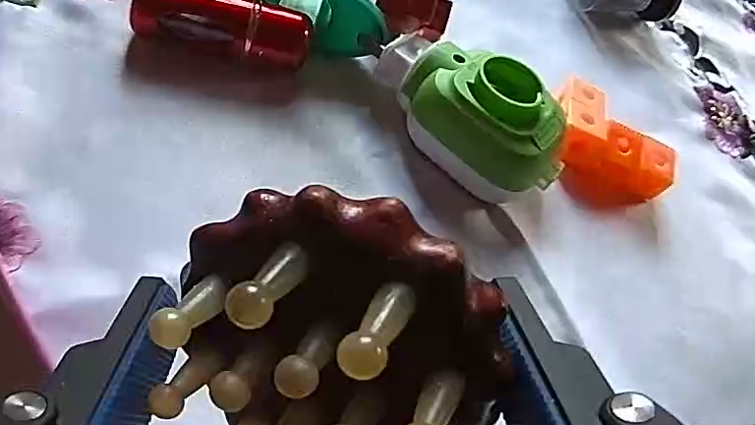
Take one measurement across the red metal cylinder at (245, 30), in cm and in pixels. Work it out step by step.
Physical size ≈ 7.3 cm
Endpoints: (131, 2), (310, 46)
Apparent size = √((310 - 131)² + (46 - 2)²) = 184 px
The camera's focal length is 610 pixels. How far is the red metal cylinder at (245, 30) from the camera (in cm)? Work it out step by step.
Distance from the camera = focal length × physical size / apparent size = 610 × 7.3 / 184 = 24.2 cm
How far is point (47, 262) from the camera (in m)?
0.170
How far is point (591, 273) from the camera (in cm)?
22.0
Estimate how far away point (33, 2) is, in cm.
23.5
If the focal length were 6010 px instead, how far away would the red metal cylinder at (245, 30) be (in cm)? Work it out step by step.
Distance from the camera = focal length × physical size / apparent size = 6010 × 7.3 / 184 = 238.4 cm
